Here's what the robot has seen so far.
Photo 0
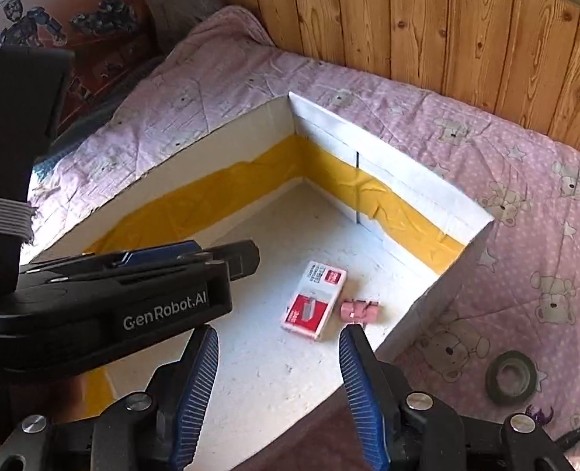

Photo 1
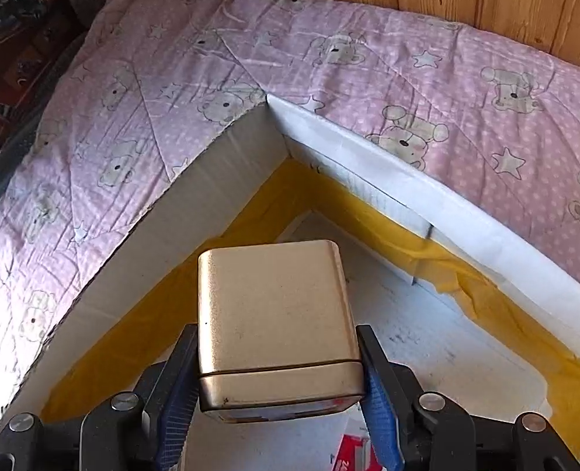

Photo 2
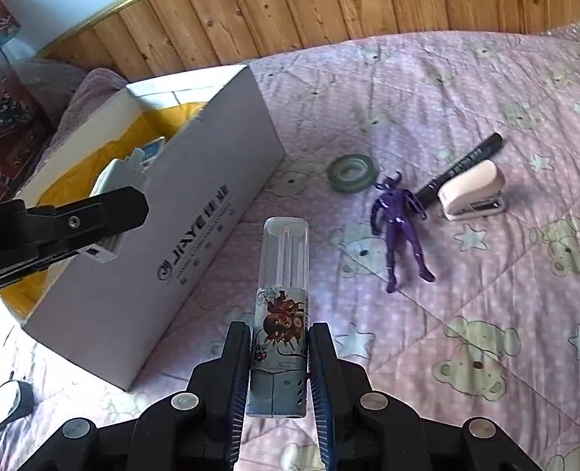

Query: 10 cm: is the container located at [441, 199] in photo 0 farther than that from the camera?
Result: Yep.
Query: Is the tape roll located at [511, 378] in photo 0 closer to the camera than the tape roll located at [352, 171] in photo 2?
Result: Yep.
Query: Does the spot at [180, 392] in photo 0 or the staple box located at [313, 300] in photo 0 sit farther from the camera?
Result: The staple box located at [313, 300] in photo 0.
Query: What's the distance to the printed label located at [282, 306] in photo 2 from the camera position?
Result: 12.0 cm.
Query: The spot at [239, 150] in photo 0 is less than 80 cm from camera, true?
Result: Yep.
